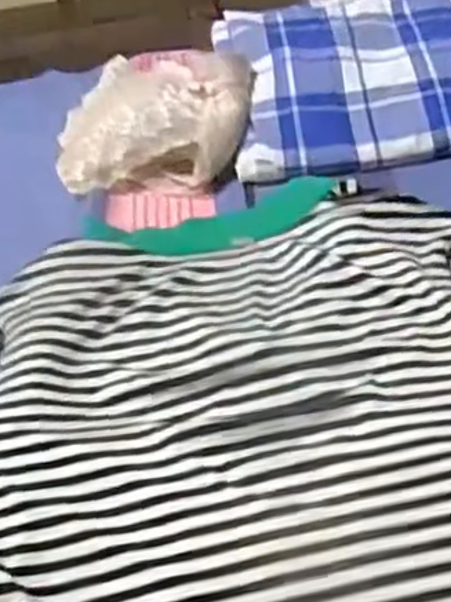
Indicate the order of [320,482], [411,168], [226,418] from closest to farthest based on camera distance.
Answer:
[320,482] < [226,418] < [411,168]

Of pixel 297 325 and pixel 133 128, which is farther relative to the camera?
pixel 133 128

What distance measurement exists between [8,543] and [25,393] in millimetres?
117

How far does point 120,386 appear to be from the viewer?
0.573m

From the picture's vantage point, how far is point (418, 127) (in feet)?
2.463

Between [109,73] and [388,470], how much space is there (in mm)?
579

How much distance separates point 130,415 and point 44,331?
0.112m

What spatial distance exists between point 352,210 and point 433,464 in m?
0.256

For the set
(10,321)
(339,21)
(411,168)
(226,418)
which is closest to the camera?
(226,418)

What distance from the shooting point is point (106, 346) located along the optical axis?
23.95 inches

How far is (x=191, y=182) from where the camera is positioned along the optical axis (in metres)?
0.758

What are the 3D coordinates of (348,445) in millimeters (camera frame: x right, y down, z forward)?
(78, 93, 504)

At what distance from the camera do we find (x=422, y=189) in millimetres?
712

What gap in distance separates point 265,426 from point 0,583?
0.181 m

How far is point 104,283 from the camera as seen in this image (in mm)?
656

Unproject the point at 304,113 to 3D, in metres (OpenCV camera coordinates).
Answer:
(0.076, -0.179, 0.772)

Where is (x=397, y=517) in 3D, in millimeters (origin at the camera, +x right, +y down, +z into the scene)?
(103, 131, 470)

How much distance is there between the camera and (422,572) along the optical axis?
1.500 ft

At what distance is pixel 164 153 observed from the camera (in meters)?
0.755

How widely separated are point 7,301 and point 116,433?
0.560 ft

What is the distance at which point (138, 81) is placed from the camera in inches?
32.33

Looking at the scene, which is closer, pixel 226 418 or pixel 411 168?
pixel 226 418
